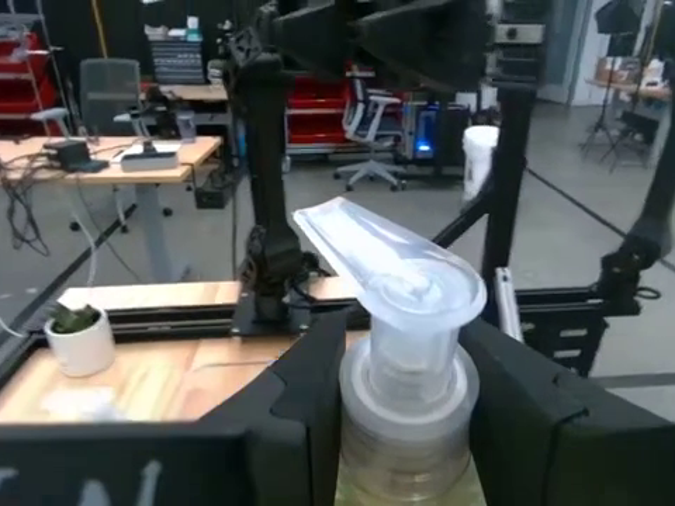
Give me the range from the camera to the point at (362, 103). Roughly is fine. Somewhere near 4.4 m.
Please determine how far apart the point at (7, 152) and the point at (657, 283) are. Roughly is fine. Just about 3.5 m.
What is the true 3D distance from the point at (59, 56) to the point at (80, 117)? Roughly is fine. Around 1.4 m, point to point.
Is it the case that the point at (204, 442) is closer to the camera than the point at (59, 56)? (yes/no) yes
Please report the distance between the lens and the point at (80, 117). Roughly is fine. That's 3.6 m.
